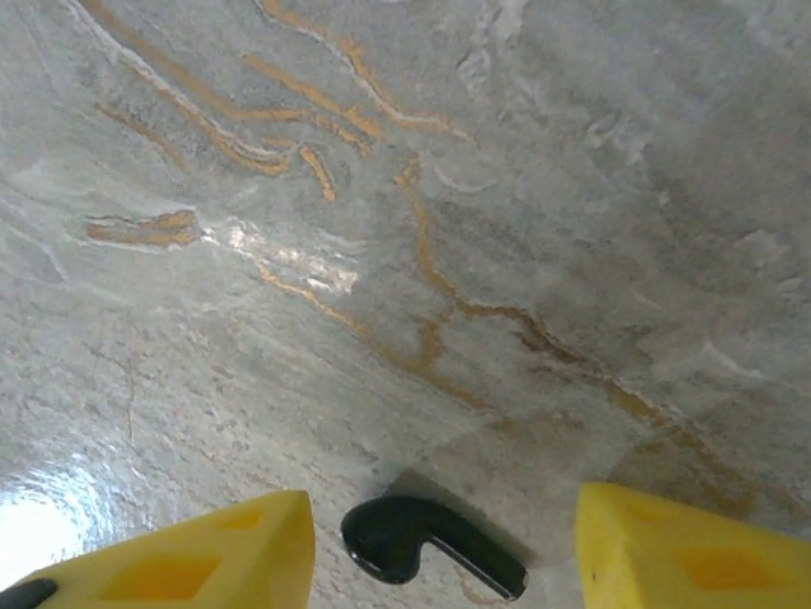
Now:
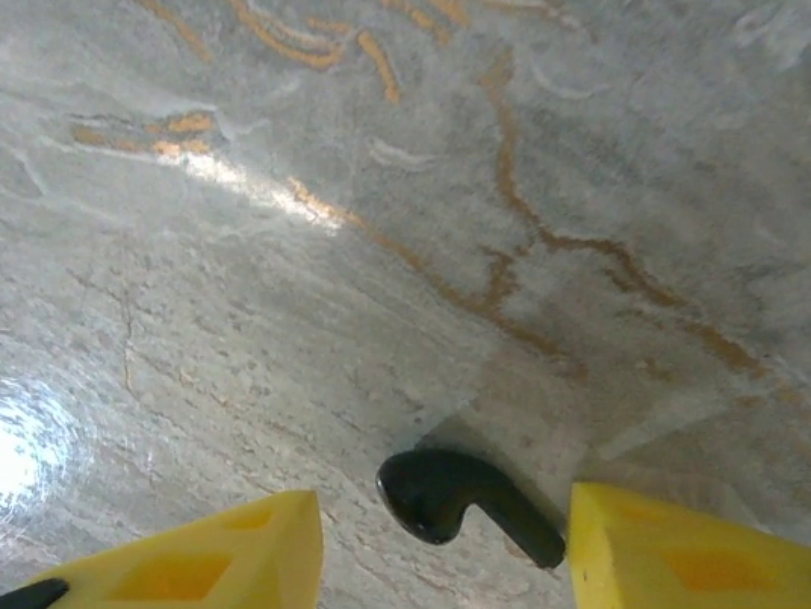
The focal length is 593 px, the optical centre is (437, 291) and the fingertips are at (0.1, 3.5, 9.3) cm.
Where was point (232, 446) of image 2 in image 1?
[220, 497]
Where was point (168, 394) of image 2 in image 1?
[165, 451]
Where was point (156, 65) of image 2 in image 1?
[149, 176]
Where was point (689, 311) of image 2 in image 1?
[590, 366]
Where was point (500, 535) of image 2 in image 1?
[457, 581]
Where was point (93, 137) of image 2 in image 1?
[102, 233]
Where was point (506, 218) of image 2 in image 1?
[428, 291]
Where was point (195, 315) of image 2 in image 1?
[185, 380]
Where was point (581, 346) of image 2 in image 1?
[505, 400]
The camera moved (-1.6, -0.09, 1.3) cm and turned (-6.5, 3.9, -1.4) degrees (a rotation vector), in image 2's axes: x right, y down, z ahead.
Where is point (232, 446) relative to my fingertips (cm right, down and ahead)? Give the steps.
Same point in image 1: (220, 497)
Lens distortion: small
Without the rotation = (220, 497) rotated by (6.5, -3.9, 1.4) degrees = (177, 423)
Disparity in x = 177 − 232 = -55 px
Pixels from centre = 177 − 437 = -260 px
Depth = (focal length × move right − pixels from centre × move ahead) ÷ disparity = (593 × (-1.6) − (-260) × 1.3) ÷ (-55) = (-948.8 − (-338)) ÷ (-55) = -610.8 ÷ (-55) = 11.1 cm
Right of the camera = (x − centre x) × depth ÷ focal length = (232 − 437) × 11.1 ÷ 593 = -3.8 cm
Down from the camera = (y − centre y) × depth ÷ focal length = (446 − 291) × 11.1 ÷ 593 = 2.9 cm
From the fingertips = (right, down, depth) − fingertips = (-3.8, 2.9, 11.1) − (0.1, 3.5, 9.3) = (-3.9, -0.6, 1.8) cm
Would the fingertips close on that exact spot? no
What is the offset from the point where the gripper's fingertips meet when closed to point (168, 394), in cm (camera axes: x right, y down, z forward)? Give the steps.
Same point in image 1: (165, 451)
Lens distortion: small
Without the rotation = (165, 451) rotated by (6.5, -3.9, 1.4) degrees = (119, 378)
Disparity in x = 119 − 168 = -49 px
Pixels from centre = 119 − 437 = -318 px
Depth = (focal length × move right − pixels from centre × move ahead) ÷ disparity = (593 × (-1.6) − (-318) × 1.3) ÷ (-49) = (-948.8 − (-413.4)) ÷ (-49) = -535.4 ÷ (-49) = 10.9 cm
Right of the camera = (x − centre x) × depth ÷ focal length = (168 − 437) × 10.9 ÷ 593 = -4.9 cm
Down from the camera = (y − centre y) × depth ÷ focal length = (394 − 291) × 10.9 ÷ 593 = 1.9 cm
From the fingertips = (right, down, depth) − fingertips = (-4.9, 1.9, 10.9) − (0.1, 3.5, 9.3) = (-5.0, -1.6, 1.6) cm
Would the fingertips close on that exact spot? no
